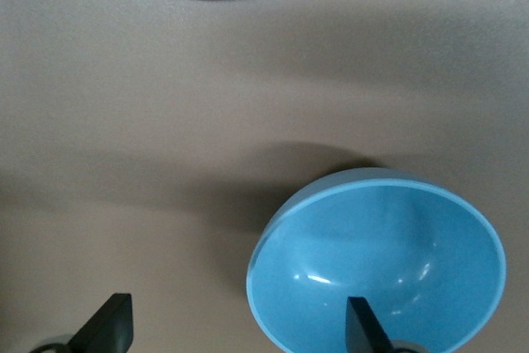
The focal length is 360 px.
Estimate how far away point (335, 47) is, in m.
0.194
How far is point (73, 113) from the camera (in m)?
0.218
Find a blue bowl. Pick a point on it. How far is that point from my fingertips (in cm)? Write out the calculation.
Where the fingertips would meet: at (239, 316), depth: about 16.4 cm
Blue bowl: at (379, 235), depth: about 23.9 cm
Forward = object depth - fingertip depth = 23.9 - 16.4 = 7.5 cm
Right of the fingertips: about 8.7 cm
Down from the fingertips: about -2.5 cm
Straight-line distance = sqrt(forward^2 + right^2 + down^2) = sqrt(7.5^2 + 8.7^2 + (-2.5)^2) = 11.8 cm
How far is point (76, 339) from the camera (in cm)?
11.7
